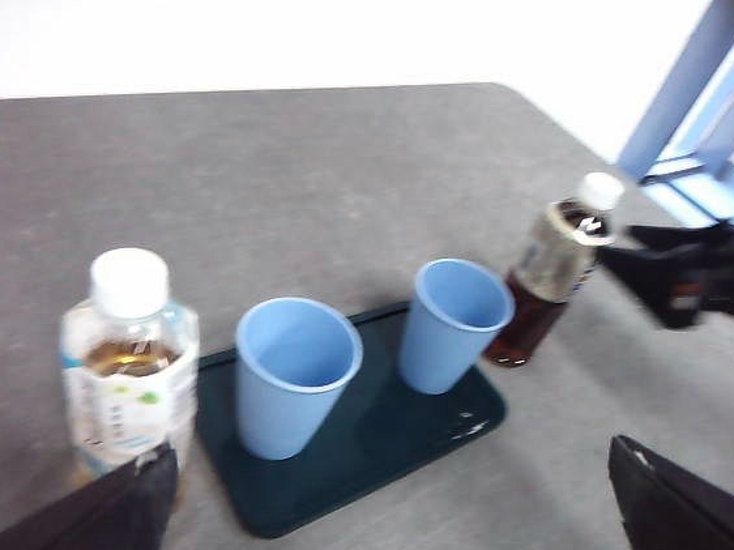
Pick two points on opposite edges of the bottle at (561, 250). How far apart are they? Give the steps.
Physical size ≈ 21.3 cm
Endpoints: (490, 360), (611, 175)
Size in pixels = √((611 − 490)² + (360 − 175)²) = 221 px
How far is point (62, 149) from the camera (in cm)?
62.5
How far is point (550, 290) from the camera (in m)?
0.52
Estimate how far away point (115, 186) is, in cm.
61.3
